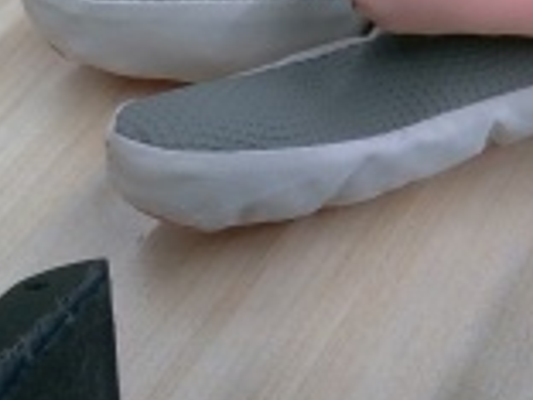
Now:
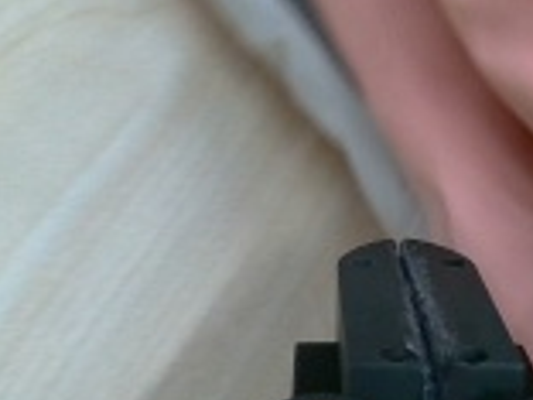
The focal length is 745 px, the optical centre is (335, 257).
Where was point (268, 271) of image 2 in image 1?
out of view
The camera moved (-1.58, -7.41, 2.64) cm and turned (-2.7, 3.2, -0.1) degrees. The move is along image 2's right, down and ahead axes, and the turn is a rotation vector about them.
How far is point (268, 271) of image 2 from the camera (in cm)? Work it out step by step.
Same point in image 1: out of view, so can't triangulate
Depth by eye ≈ 14.0 cm
